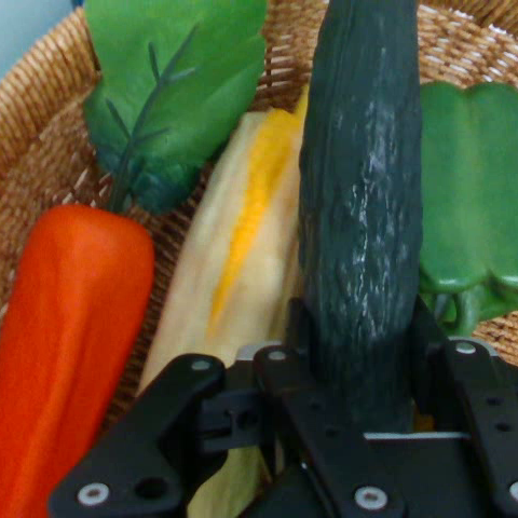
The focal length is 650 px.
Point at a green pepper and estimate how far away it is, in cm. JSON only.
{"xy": [490, 205], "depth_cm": 21.1}
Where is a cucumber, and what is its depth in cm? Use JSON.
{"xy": [359, 205], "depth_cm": 16.7}
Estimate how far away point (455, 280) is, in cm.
20.3
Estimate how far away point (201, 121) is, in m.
0.227
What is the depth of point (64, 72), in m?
0.213
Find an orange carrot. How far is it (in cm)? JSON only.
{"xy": [64, 346], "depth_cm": 20.5}
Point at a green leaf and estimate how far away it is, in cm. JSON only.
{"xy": [177, 92], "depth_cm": 22.0}
